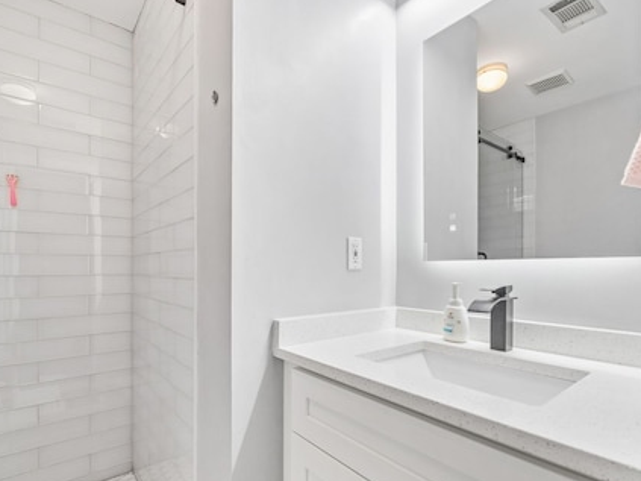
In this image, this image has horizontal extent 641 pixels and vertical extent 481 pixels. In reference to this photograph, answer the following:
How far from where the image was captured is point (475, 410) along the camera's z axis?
590 millimetres

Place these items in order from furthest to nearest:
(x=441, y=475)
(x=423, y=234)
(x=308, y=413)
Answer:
(x=423, y=234)
(x=308, y=413)
(x=441, y=475)

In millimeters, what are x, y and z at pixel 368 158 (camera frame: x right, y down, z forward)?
(192, -309, 1437)

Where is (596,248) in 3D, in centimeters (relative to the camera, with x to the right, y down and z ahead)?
(76, 2, 98)

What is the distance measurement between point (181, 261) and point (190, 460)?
710 mm

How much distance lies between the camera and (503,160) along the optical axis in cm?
124

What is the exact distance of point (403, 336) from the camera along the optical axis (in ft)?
4.20

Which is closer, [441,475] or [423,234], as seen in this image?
[441,475]

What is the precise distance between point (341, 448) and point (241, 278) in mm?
519

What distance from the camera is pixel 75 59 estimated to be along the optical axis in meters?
2.03

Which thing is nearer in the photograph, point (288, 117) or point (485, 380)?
point (485, 380)

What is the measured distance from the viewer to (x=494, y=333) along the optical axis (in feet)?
3.41

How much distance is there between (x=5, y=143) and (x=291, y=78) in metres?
1.52

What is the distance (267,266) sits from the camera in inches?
43.5

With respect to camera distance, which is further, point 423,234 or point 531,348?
point 423,234

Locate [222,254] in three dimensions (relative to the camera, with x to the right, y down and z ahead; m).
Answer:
(-0.29, 0.05, 1.08)

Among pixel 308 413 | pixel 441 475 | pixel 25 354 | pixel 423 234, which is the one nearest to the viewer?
pixel 441 475

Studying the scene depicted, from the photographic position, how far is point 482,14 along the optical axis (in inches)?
51.3

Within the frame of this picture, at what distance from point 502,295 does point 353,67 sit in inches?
38.1

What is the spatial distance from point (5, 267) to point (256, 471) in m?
1.60

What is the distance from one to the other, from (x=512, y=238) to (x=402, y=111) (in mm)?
706

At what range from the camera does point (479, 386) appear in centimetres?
102

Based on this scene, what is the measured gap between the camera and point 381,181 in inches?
58.3
